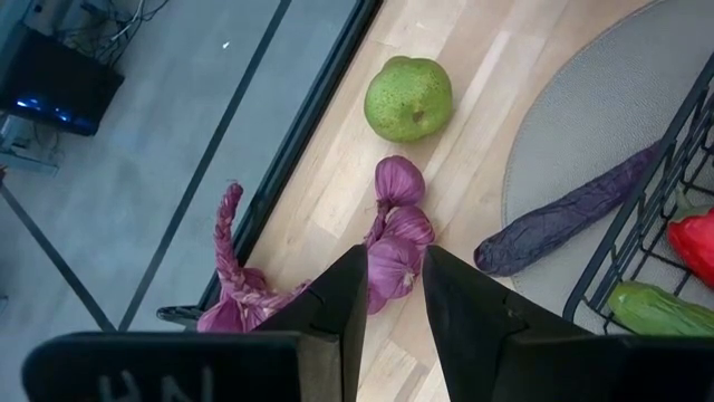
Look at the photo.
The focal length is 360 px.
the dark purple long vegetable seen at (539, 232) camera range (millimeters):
271
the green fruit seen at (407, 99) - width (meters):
0.08
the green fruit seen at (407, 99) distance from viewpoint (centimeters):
31
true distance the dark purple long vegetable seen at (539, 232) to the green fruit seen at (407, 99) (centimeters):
15
